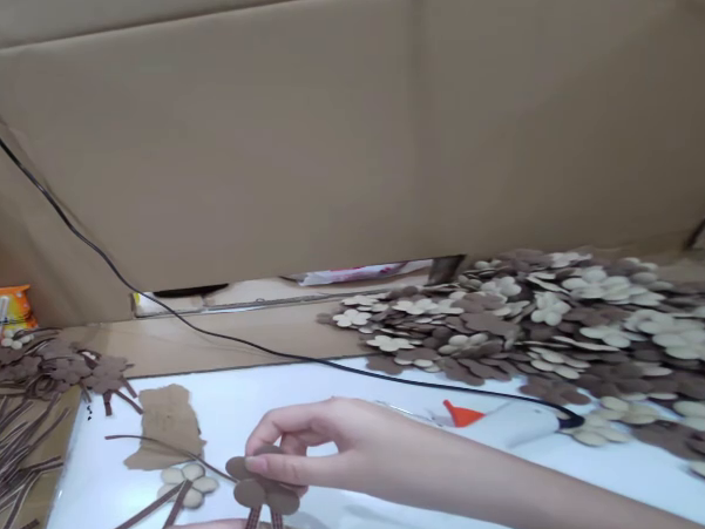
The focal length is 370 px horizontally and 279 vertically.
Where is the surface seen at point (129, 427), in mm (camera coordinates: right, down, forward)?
(-192, 203, 283)

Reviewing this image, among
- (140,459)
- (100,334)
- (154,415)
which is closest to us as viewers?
(140,459)

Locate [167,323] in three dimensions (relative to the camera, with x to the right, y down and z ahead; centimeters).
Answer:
(-24.9, 10.4, 49.4)

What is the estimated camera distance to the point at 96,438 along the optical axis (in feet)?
0.856

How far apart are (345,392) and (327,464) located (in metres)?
0.220

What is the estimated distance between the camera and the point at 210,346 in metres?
0.444

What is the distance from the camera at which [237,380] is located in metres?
0.382

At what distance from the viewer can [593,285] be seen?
1.882ft

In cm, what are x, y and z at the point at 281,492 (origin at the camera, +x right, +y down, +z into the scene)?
(-2.9, 16.3, 18.6)

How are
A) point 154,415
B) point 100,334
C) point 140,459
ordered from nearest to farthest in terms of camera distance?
point 140,459 < point 154,415 < point 100,334

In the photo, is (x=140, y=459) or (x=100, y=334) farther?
(x=100, y=334)

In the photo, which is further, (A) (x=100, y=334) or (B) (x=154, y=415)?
(A) (x=100, y=334)

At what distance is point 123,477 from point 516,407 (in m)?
0.336

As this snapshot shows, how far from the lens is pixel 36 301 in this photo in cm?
42.7

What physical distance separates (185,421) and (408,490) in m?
0.222

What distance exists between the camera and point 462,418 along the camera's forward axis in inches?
14.20

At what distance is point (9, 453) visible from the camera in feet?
0.682

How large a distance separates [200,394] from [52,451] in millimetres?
164

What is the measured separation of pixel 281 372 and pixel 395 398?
0.112 m

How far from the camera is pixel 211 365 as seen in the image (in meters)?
0.407

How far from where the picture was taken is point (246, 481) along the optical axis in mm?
186

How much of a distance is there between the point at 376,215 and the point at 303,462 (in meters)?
0.466
